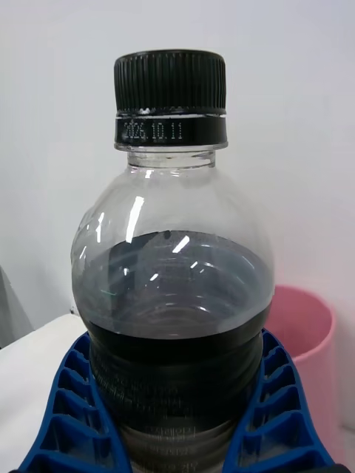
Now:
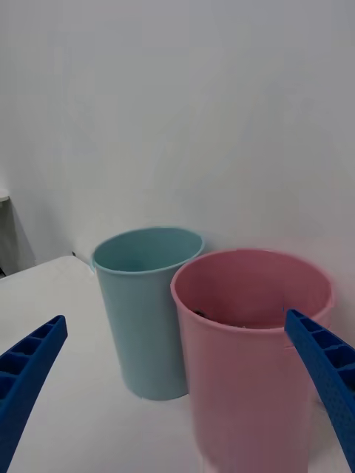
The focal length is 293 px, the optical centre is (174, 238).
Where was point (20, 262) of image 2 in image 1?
[15, 331]
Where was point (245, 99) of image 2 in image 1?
[220, 157]
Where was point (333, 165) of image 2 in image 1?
[305, 204]
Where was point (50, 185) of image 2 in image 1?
[42, 249]
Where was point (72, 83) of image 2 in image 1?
[58, 155]
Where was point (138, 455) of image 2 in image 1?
out of view
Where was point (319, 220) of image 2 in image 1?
[304, 251]
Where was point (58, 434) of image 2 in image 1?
out of view
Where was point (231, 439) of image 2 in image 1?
out of view
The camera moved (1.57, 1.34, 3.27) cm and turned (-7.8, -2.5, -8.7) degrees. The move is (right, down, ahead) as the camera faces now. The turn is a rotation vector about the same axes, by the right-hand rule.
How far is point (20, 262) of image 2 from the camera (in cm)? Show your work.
Match in image 1: (15, 331)
Lens distortion: small
Corrected for the turn = (15, 331) rotated by (7.8, 2.5, 8.7) degrees = (27, 265)
Shift in x = 27 - 20 = 7 px, too small to triangulate
Estimated depth ≈ 167.2 cm
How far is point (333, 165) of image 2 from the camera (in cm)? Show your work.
Match in image 1: (305, 204)
Lens distortion: small
Corrected for the turn = (305, 204) rotated by (7.8, 2.5, 8.7) degrees = (331, 184)
Shift in y = 184 - 165 = 19 px
Pixels from centre = 184 - 238 = -54 px
Depth = (focal length * move down - pixels from centre * move ahead) / shift = (293 * 1.34 - (-54) * 3.27) / 19 = (392.62 - (-176.58)) / 19 = 569.2 / 19 = 30.0 cm
